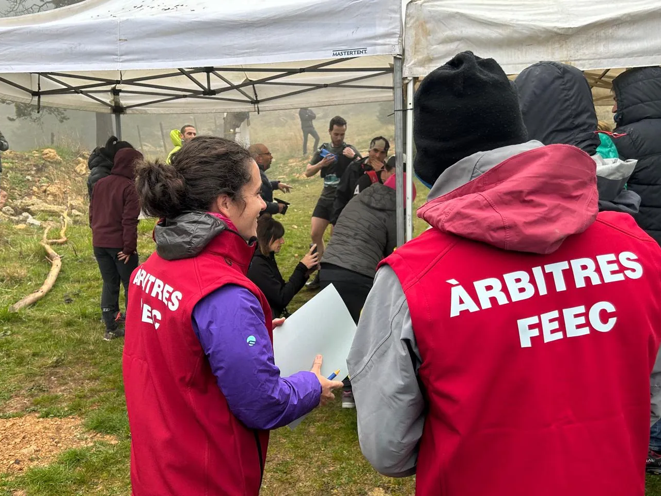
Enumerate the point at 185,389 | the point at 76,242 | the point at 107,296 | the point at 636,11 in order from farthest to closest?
the point at 76,242
the point at 107,296
the point at 636,11
the point at 185,389

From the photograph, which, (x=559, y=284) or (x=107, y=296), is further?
(x=107, y=296)

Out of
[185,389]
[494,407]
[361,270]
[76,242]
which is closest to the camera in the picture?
[494,407]

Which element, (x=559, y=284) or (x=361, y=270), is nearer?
(x=559, y=284)

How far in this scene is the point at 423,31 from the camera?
2.85 metres

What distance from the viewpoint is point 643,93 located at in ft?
9.24

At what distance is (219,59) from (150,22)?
1.37 ft

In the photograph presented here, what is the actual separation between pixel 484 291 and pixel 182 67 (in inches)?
94.2

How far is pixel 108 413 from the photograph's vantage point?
3648 millimetres

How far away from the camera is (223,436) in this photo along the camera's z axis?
4.76 feet

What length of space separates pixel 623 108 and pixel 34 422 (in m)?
3.81

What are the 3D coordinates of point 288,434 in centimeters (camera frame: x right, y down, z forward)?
(-25, 111, 344)

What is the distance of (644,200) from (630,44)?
0.72 meters

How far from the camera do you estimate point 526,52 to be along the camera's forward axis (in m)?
2.84

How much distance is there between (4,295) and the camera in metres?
6.14

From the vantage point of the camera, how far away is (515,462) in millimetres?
1118

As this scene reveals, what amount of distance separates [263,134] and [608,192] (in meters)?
26.6

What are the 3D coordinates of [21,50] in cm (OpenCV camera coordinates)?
(-170, -108, 311)

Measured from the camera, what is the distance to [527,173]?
42.6 inches

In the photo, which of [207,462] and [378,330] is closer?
[378,330]

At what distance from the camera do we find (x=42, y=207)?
11.0 meters

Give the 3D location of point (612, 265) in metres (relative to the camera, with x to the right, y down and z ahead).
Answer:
(0.54, 0.03, 1.15)

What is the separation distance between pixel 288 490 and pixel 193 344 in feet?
5.90
